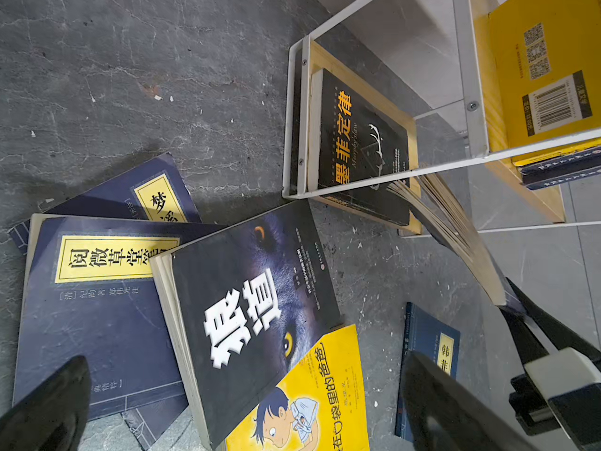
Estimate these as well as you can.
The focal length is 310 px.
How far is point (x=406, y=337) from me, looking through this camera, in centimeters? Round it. 55
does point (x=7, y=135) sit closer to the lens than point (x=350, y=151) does Yep
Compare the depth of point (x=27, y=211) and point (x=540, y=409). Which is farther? point (x=540, y=409)
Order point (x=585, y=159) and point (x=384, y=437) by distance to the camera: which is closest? point (x=585, y=159)
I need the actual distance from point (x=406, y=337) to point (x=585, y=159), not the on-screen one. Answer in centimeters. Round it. 35
